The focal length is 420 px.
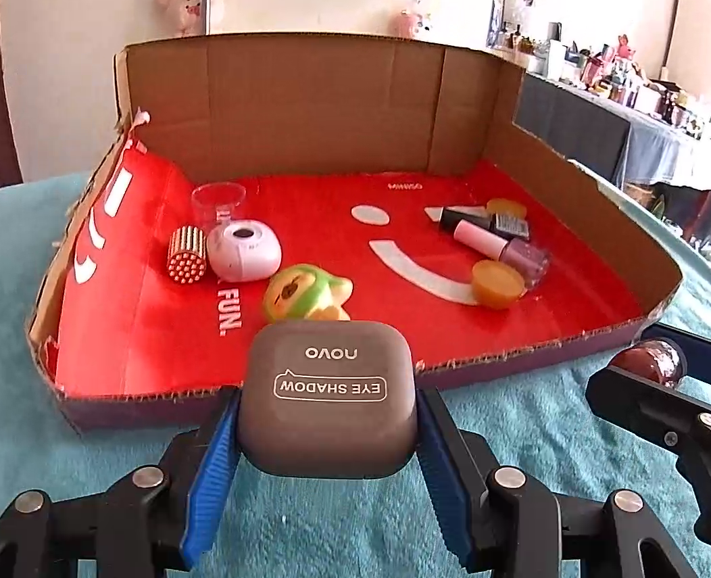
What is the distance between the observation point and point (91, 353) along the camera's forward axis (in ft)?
0.549

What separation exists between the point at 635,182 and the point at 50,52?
1.957m

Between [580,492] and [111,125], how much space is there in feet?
4.903

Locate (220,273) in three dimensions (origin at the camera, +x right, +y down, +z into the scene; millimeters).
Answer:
(-82, -10, 245)

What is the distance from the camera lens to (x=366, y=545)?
5.75 inches

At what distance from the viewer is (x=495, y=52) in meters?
1.439

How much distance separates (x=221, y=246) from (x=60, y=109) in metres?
1.320

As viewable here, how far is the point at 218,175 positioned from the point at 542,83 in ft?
4.563

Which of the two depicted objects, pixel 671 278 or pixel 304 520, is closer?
pixel 304 520

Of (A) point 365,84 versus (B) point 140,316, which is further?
(A) point 365,84

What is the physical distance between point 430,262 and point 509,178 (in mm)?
162

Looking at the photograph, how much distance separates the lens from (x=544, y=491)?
2.84 inches

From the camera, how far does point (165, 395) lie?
5.64 inches

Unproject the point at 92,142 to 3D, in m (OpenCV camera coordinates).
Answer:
(-0.889, -0.506, 1.153)

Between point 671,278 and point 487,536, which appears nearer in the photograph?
point 487,536

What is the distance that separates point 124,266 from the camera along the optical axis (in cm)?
22.2

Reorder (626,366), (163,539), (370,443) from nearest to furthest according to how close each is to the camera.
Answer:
(163,539) → (370,443) → (626,366)

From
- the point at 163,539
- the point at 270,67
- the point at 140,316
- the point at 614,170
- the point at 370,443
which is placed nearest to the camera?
the point at 163,539

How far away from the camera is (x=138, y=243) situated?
0.241m

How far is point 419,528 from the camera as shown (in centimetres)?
15.4

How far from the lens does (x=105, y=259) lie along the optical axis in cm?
21.3

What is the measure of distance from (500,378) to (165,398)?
175mm

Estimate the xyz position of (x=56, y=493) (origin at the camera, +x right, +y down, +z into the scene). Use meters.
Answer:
(-0.131, 0.092, 0.133)
